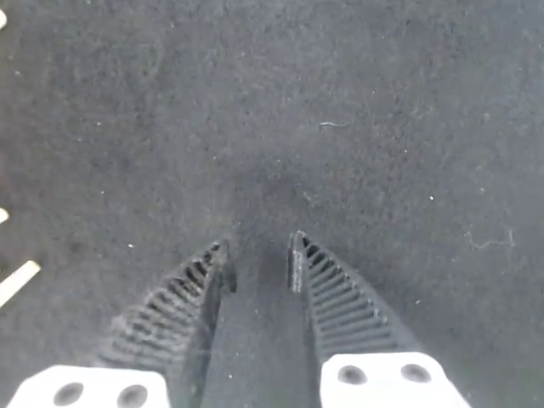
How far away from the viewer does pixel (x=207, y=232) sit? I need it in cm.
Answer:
13.7 centimeters
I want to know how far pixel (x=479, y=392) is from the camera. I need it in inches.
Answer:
5.8 inches
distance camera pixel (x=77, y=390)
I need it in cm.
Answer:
7.3 centimeters
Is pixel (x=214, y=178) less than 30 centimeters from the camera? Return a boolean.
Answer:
true
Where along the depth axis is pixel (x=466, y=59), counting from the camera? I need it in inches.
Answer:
5.7 inches
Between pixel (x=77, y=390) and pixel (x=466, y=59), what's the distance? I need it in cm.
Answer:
15.8 centimeters
